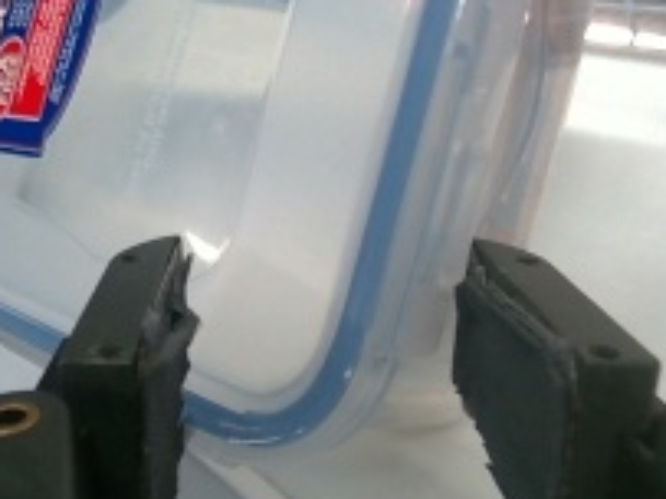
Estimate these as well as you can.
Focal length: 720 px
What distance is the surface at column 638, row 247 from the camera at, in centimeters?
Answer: roughly 38.5 cm
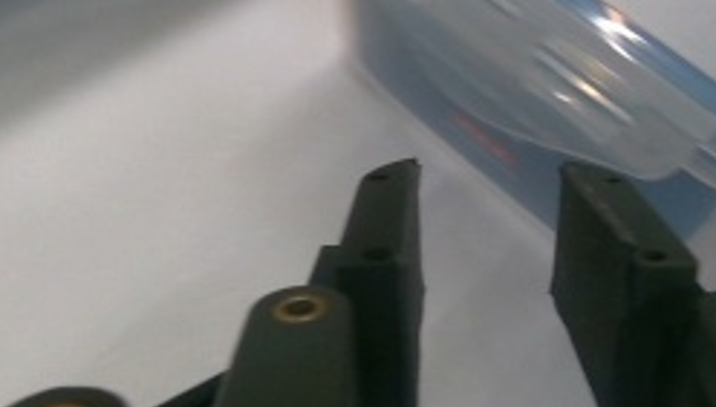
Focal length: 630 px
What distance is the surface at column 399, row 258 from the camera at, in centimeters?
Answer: roughly 8.2 cm
